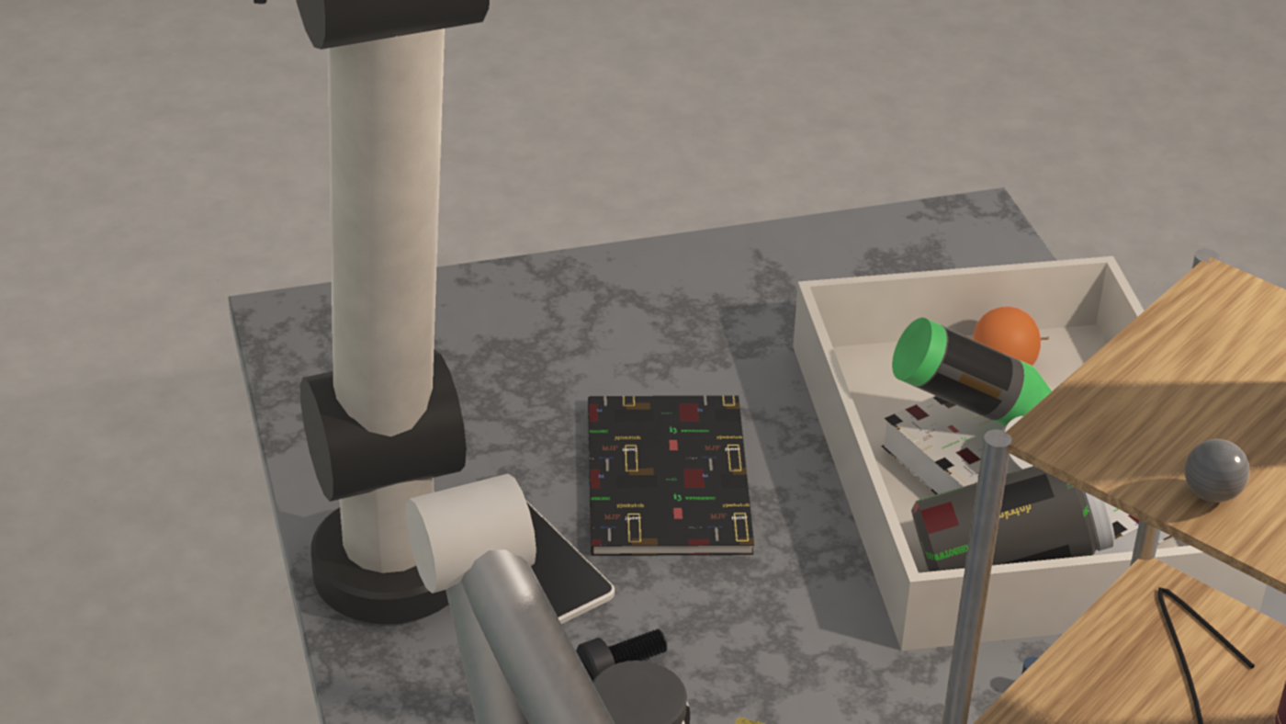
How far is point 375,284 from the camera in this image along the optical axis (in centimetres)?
159.5

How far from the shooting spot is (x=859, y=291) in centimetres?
207.7

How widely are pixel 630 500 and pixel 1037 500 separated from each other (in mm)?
348

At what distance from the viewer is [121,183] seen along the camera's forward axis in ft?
12.18

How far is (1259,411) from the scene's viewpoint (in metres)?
1.26

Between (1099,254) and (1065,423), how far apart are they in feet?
7.94

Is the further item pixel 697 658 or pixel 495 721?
pixel 697 658

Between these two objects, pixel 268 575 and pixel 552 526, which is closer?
pixel 552 526

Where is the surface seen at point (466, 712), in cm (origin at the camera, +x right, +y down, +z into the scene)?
(-13.6, 26.9, 174.2)

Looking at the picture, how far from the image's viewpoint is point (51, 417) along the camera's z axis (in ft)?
10.62

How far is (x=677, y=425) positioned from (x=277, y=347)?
386 mm

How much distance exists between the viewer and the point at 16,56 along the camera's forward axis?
13.202 ft

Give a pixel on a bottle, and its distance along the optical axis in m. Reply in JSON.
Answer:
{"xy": [966, 372], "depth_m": 1.888}

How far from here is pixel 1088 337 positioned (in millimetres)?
2131

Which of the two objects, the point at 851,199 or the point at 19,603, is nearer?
the point at 19,603

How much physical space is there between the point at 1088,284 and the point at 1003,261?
133 millimetres

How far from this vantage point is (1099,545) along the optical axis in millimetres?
1802

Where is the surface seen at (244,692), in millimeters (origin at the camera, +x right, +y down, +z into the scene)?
(-495, 410, 2822)

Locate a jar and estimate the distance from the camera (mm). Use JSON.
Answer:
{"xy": [1025, 523], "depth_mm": 1785}
